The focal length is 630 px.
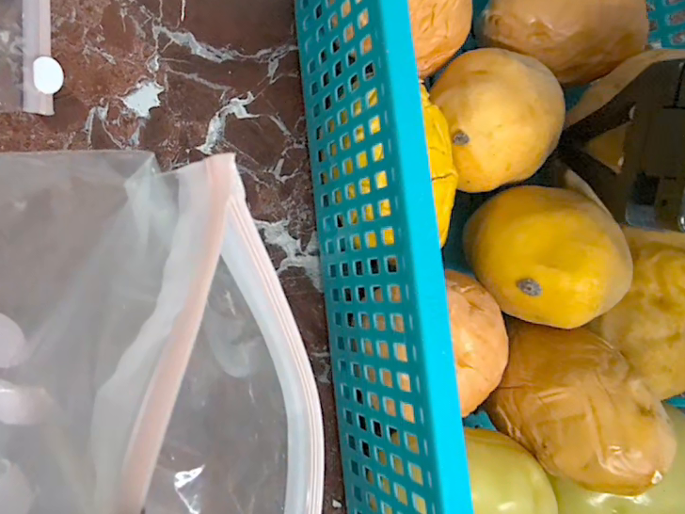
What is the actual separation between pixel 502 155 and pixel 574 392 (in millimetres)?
102

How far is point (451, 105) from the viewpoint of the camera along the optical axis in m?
0.329

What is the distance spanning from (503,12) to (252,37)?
0.140m

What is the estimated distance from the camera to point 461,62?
339mm

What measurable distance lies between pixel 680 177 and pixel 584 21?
0.113 m

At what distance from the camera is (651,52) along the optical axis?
0.384 m

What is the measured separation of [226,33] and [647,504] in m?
0.293

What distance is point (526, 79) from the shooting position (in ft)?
1.125

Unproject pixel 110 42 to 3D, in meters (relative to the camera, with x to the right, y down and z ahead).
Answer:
(-0.107, -0.095, 0.278)

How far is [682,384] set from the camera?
38.8 centimetres

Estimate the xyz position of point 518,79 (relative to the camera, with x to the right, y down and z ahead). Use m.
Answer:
(0.077, -0.080, 0.340)

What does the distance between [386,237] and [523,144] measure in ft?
0.347

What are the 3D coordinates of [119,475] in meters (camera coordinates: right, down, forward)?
(-0.033, 0.031, 0.092)

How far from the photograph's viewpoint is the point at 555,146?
0.393 metres

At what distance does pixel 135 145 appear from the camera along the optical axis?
11.11 inches

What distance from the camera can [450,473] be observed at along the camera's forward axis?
0.235 metres

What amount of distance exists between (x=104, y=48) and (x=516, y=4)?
0.223 metres

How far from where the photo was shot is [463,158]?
33.6cm
